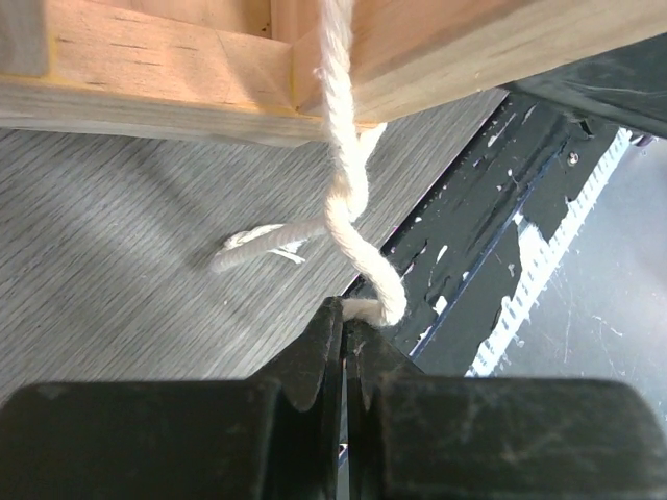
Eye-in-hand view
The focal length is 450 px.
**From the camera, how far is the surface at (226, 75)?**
Around 9.0 centimetres

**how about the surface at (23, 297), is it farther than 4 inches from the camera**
Yep

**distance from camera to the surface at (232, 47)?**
Around 9.1 centimetres

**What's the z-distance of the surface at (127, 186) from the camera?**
Around 19.5 centimetres

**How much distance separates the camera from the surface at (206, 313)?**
Around 21.5 centimetres

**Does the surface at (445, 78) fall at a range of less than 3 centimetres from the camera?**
Nope

